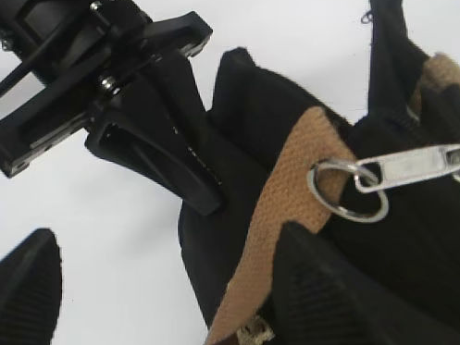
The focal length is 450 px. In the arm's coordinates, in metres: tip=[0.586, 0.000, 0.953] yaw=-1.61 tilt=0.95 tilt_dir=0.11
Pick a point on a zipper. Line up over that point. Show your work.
Zipper: at (382, 181)
Where the gripper would land: (212, 336)
Offset right in the image ≈ 0.061 m
Offset up in the image ≈ 0.023 m
Image right, in the arm's axes = (cos(yaw), sin(yaw)) = (cos(-1.61), sin(-1.61)) = (-0.039, -0.999)
Image up, in the arm's axes = (-sin(yaw), cos(yaw)) = (0.999, -0.039)
Move = offset right × image right + offset up × image up = 0.061 × (-0.039, -0.999) + 0.023 × (0.999, -0.039) = (0.021, -0.062) m
New position = tip + move = (0.586, 0.000) + (0.021, -0.062) = (0.607, -0.062) m
Length of the move = √(0.021² + (-0.062)²) = 0.065 m
Lined up to begin with (within 0.02 m)? 0.065 ≥ 0.02, so no
